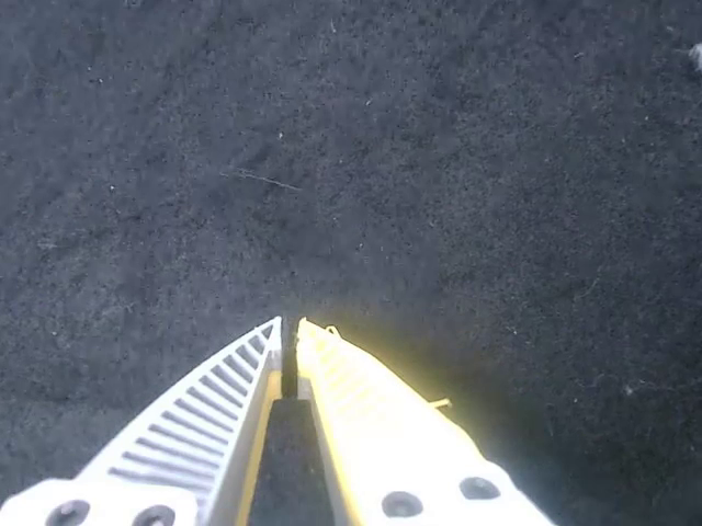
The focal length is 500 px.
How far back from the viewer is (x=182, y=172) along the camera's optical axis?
14.6 centimetres

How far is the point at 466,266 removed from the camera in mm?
135

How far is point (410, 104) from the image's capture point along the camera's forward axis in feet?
0.467

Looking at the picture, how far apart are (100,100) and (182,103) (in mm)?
26

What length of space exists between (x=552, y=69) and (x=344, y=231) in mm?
73

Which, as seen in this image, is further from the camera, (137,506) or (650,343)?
(650,343)

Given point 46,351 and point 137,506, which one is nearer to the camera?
point 137,506

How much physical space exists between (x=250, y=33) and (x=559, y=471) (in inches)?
5.83

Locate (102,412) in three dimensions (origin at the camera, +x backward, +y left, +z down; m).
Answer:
(-0.140, 0.066, 0.044)

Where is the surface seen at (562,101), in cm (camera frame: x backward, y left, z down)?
(-13.9, -6.2, -4.3)

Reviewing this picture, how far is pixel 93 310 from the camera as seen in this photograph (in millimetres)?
144

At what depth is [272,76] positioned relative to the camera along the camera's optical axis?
0.482 feet

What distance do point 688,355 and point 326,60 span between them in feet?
0.413

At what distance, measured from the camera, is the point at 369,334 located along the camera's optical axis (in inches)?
5.33

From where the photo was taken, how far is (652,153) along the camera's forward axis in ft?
0.442

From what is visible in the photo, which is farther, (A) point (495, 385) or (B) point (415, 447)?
(A) point (495, 385)

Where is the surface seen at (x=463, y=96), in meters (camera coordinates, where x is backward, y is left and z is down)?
(-0.141, -0.035, -0.045)

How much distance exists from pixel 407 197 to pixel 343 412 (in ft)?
0.221

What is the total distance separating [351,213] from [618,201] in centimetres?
7.1

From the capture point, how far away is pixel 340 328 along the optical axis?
136 mm

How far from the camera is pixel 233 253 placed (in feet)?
0.464
